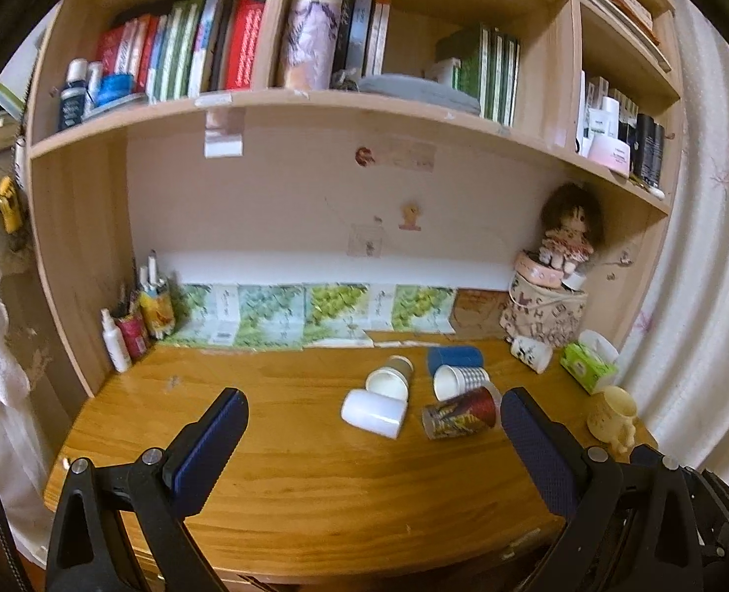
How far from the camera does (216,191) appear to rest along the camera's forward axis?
0.546 metres

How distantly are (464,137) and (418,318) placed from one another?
1.469 feet

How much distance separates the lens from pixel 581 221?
577 mm

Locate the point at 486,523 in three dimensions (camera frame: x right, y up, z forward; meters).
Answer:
(0.162, -0.304, 0.298)

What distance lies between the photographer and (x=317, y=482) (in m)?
0.353

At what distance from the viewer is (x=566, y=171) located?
2.034 feet

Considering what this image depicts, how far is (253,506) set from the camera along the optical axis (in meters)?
0.302

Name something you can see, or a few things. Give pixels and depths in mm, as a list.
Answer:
- brown cup [392,378]: 486 mm
- plain white cup [373,413]: 420 mm
- checked cup [460,381]: 478 mm
- panda-print cup [532,352]: 591 mm
- wooden desk [297,477]: 356 mm
- red patterned cup [462,413]: 412 mm

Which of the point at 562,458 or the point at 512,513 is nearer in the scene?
the point at 562,458

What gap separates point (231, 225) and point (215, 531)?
55.4 centimetres

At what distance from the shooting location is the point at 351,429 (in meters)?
0.445

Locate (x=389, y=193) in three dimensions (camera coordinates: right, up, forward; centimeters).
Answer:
(5.2, 21.3, 60.6)

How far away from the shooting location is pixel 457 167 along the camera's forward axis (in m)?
0.594

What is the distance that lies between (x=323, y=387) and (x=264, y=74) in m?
0.486

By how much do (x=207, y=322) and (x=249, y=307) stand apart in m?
0.116

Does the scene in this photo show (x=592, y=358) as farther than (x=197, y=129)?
Yes

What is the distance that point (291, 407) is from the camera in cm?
47.2

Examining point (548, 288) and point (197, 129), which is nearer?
point (197, 129)
